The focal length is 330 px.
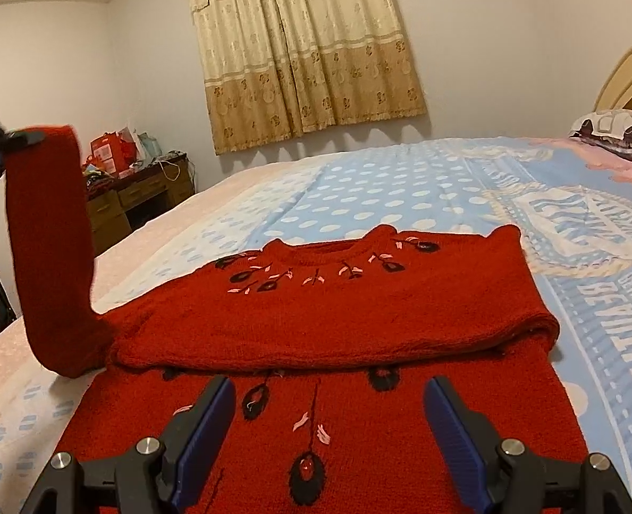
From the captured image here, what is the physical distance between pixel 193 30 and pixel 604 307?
283.2cm

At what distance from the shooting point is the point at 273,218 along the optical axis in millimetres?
560

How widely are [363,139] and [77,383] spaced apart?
7.008ft

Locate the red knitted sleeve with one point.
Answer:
(49,247)

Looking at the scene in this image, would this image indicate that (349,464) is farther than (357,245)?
No

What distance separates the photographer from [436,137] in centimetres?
195.7

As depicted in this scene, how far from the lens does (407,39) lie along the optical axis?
1722mm

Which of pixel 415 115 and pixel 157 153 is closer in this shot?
pixel 415 115

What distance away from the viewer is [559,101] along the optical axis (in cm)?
155.0

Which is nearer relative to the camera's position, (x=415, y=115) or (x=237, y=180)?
(x=237, y=180)

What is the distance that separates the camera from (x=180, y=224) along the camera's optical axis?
744mm

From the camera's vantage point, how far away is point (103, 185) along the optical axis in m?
1.601

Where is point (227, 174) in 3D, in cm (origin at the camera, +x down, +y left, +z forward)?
(-64.9, 69.0, 244.6)

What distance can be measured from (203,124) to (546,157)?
91.66 inches

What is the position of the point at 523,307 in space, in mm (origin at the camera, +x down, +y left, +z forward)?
(30, -136, 183)

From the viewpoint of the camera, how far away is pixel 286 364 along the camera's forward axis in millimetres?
210

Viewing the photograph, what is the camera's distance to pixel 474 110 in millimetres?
1803

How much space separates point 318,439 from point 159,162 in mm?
2410
